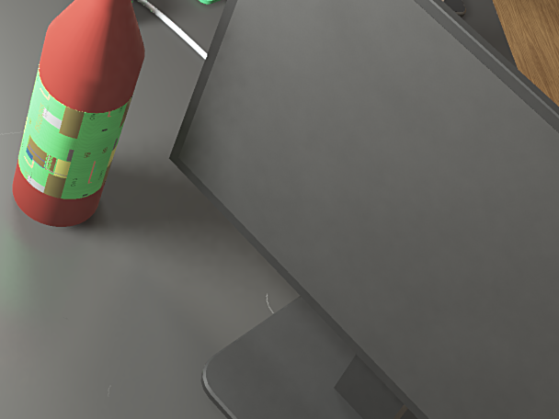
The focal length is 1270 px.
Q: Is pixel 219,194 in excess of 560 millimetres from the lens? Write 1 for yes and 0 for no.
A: 1
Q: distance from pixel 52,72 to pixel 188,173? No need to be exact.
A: approx. 155 millimetres
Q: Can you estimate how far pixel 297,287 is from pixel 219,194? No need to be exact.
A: approx. 100 millimetres
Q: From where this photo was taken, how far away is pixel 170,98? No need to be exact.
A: approx. 1218 millimetres
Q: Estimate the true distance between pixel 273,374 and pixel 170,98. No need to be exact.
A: approx. 309 millimetres
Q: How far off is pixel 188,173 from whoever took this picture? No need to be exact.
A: approx. 1058 millimetres
